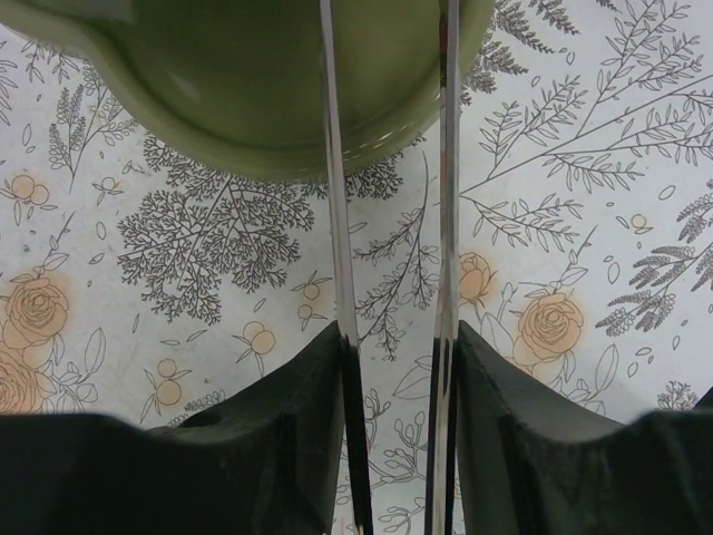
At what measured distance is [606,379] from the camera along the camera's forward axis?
0.20 meters

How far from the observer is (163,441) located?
0.04 metres

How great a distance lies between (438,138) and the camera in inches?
7.72

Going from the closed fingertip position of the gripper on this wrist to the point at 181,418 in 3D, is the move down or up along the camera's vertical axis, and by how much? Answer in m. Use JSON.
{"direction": "down", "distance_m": 0.046}

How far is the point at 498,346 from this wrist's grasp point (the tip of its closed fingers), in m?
0.07

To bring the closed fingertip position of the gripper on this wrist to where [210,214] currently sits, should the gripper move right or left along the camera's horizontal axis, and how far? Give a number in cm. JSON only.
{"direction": "left", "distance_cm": 7.4}

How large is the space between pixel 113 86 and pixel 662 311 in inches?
9.42

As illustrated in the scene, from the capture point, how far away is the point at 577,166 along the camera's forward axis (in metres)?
0.19

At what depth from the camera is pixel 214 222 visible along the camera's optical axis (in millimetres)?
209

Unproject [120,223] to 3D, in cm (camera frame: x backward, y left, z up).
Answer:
(-21.4, 9.9, 1.9)

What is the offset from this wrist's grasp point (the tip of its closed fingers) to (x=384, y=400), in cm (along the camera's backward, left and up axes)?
(-5.7, 0.1, -3.7)

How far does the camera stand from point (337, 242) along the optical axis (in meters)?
0.20

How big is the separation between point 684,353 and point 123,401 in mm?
242

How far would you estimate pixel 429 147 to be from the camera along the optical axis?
19.7 centimetres

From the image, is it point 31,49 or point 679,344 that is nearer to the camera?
point 679,344

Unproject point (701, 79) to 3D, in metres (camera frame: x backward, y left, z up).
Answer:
(-0.183, -0.141, 0.077)

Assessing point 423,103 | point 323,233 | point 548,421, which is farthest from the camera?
point 323,233

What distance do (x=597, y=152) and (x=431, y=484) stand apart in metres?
0.16

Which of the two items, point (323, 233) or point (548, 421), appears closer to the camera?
point (548, 421)

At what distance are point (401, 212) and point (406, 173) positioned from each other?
1.6 cm

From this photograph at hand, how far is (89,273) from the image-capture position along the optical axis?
0.710 feet

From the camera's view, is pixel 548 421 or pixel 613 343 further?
pixel 613 343

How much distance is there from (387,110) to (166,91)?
3.39 inches

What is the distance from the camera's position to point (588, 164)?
0.19m

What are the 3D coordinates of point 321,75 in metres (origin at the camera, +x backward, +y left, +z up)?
(-0.193, 0.013, 0.076)

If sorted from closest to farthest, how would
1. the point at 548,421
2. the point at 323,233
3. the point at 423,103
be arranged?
the point at 548,421 → the point at 423,103 → the point at 323,233

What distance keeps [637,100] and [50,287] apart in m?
0.26
